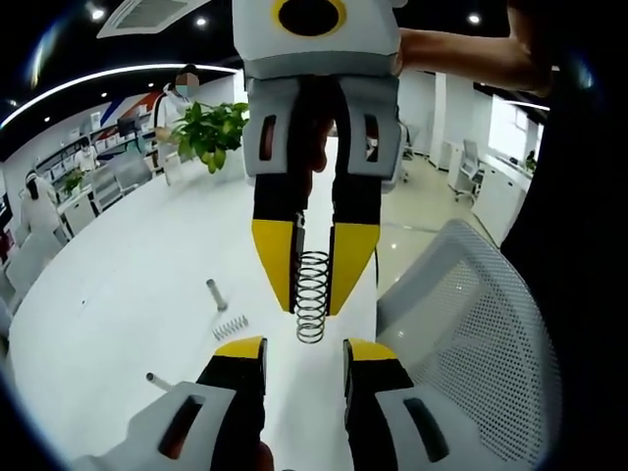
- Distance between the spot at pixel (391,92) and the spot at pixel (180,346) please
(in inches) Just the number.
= 13.5
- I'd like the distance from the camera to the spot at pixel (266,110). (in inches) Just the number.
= 3.6
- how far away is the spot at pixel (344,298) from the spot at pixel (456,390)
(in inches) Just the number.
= 8.4
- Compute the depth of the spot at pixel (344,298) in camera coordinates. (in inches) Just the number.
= 3.8
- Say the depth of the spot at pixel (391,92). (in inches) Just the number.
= 3.1
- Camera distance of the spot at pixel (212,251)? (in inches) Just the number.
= 15.4
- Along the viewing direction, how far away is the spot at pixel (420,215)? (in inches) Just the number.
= 85.7
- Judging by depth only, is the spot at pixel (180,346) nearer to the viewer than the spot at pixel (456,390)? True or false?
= False.
